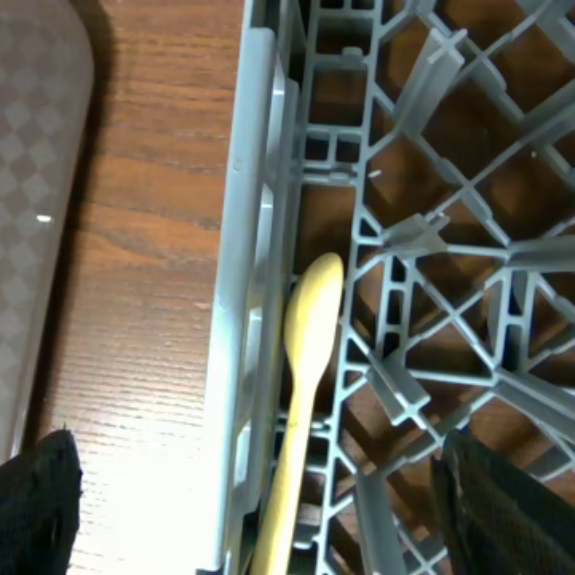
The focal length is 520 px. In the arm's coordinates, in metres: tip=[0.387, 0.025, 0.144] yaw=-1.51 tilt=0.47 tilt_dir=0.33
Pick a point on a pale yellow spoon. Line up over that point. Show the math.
Pale yellow spoon: pixel (310, 320)
Where the gripper would land: (290, 374)
Gap right in the image ≈ 0.008 m
Gap up in the image ≈ 0.024 m
Image right, in the arm's axes = (cos(yaw), sin(yaw)) = (cos(-1.51), sin(-1.51)) = (0.061, -0.998)
Image up, in the arm's axes = (-sin(yaw), cos(yaw)) = (0.998, 0.061)
Move = gap right · image right + gap up · image up = 0.008 · (0.061, -0.998) + 0.024 · (0.998, 0.061) = (0.024, -0.007) m
Target = tip + move = (0.387, 0.025) + (0.024, -0.007) = (0.411, 0.018) m
Length of the move = √(0.024² + (-0.007)²) = 0.025 m
Lined up to begin with (within 0.02 m)? 0.025 ≥ 0.02, so no
